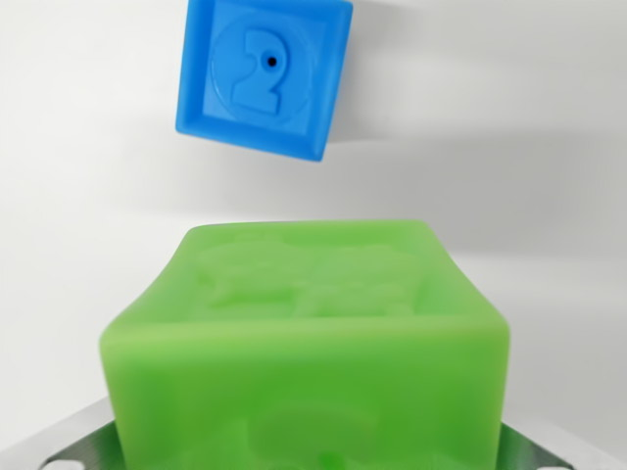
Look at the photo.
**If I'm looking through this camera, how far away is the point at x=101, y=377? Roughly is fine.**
Estimated at 26 centimetres.

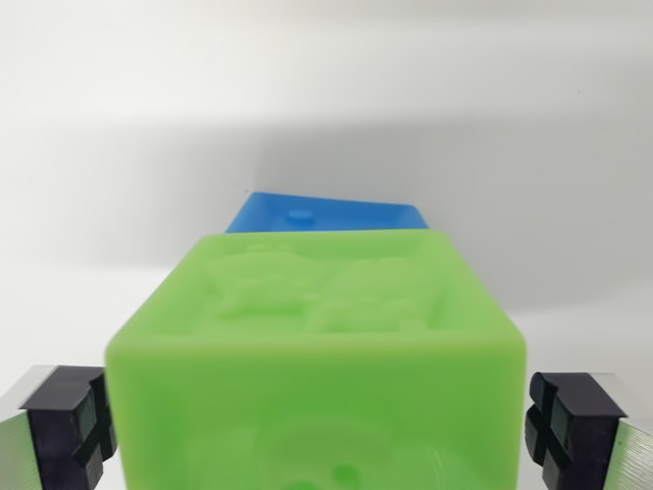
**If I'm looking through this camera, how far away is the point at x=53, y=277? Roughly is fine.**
Estimated at 17 centimetres.

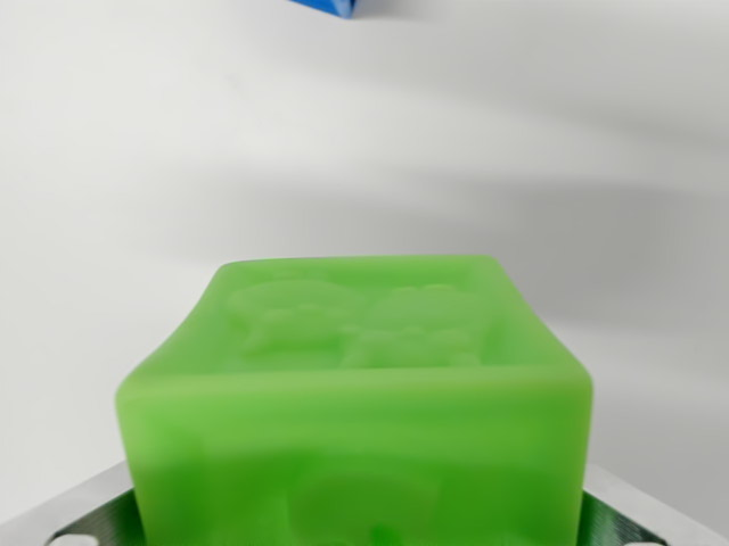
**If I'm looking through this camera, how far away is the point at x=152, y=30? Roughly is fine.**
Estimated at 22 centimetres.

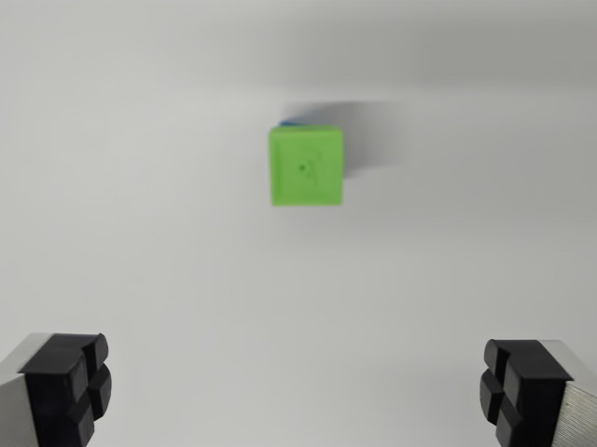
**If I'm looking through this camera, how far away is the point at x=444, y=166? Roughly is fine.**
Estimated at 45 centimetres.

